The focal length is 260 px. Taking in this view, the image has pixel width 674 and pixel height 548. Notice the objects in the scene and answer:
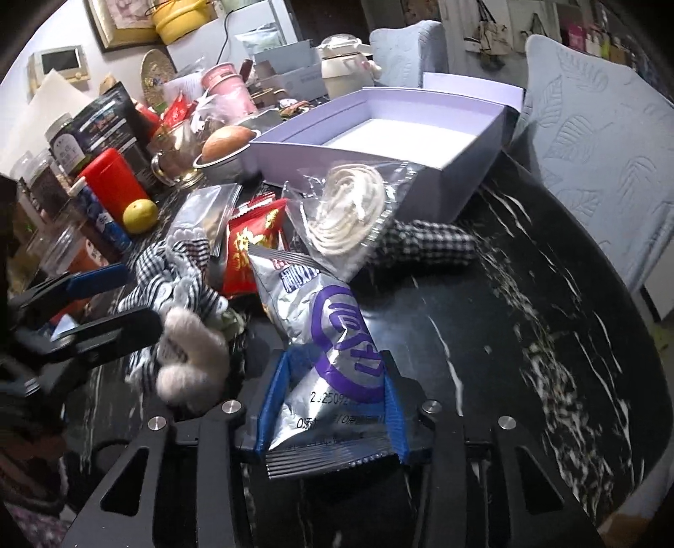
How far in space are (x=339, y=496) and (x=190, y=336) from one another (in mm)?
107

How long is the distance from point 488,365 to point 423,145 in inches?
10.20

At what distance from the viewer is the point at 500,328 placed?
0.421ft

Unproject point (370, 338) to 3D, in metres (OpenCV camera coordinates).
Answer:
(0.015, 0.020, 0.101)

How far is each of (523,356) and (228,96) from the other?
22.59 inches

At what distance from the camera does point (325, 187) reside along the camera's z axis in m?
0.181

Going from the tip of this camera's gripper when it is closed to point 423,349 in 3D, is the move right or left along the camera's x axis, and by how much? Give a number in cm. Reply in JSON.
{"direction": "right", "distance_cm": 4.9}

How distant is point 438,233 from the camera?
0.149 meters

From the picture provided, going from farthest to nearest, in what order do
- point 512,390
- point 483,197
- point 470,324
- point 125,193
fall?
1. point 125,193
2. point 483,197
3. point 470,324
4. point 512,390

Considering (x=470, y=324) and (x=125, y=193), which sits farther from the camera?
(x=125, y=193)

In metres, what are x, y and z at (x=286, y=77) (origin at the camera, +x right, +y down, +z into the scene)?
(-0.112, -0.518, 0.477)

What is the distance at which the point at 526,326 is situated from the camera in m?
0.123

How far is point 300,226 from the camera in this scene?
0.168 meters

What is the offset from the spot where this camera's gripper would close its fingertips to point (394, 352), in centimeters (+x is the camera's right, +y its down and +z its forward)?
(3.4, -0.1, 0.9)

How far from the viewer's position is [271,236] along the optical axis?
0.541ft

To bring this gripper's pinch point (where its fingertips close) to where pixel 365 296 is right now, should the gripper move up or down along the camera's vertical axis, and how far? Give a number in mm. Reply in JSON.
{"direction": "up", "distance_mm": 31}

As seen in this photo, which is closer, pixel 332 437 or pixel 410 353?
pixel 332 437

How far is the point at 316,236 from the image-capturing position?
16.1cm

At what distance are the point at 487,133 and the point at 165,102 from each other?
2.616 feet

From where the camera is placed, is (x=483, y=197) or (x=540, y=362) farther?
(x=483, y=197)

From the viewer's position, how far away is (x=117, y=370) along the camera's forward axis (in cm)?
17.7

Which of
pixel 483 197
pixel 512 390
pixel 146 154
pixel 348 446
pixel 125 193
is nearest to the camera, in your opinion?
pixel 348 446

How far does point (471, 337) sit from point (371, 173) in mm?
115

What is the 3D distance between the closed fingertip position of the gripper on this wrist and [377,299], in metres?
0.052

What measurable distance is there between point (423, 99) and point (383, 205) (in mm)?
273

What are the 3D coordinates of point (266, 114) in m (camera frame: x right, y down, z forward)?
(-0.113, -0.297, 0.362)

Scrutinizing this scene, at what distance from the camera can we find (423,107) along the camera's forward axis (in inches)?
11.26
